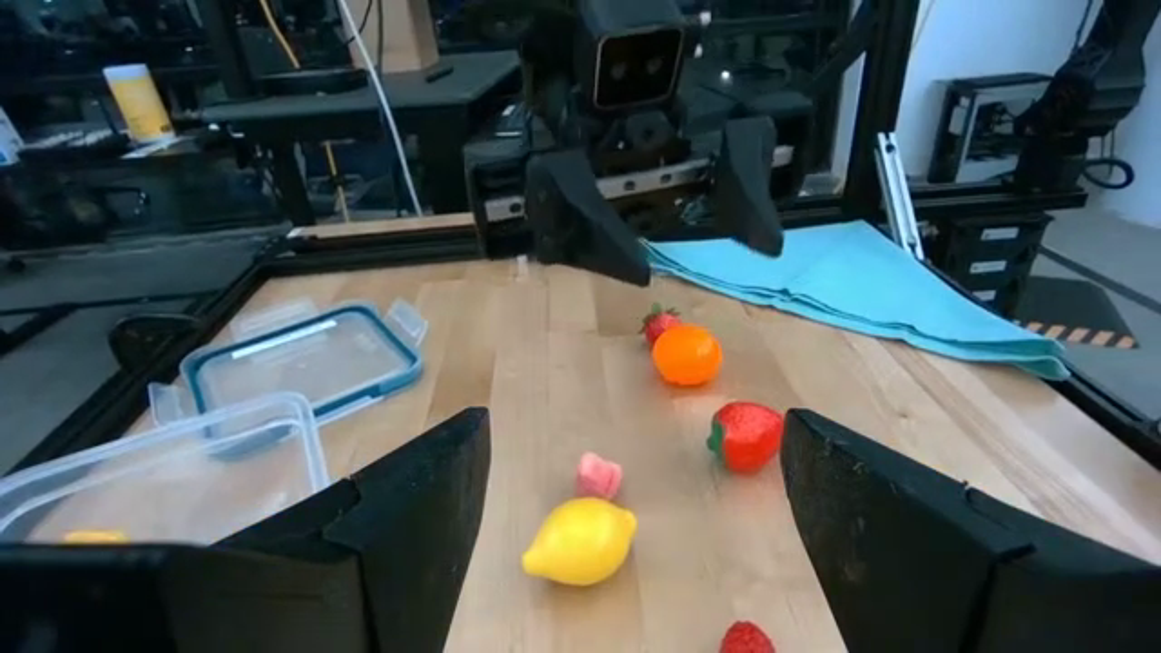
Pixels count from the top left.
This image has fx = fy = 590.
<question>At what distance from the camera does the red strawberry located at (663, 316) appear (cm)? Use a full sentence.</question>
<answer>Relative to the camera, the red strawberry located at (663, 316) sits at a depth of 49.5 centimetres.</answer>
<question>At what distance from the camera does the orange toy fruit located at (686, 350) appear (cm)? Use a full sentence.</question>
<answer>Relative to the camera, the orange toy fruit located at (686, 350) sits at a depth of 45.0 centimetres.</answer>
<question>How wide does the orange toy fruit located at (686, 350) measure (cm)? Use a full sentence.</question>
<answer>To fit around the orange toy fruit located at (686, 350), the fingers should spread 5.1 centimetres.</answer>
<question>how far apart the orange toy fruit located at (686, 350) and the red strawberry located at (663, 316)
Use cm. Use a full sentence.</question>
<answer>The orange toy fruit located at (686, 350) and the red strawberry located at (663, 316) are 5.4 centimetres apart.</answer>
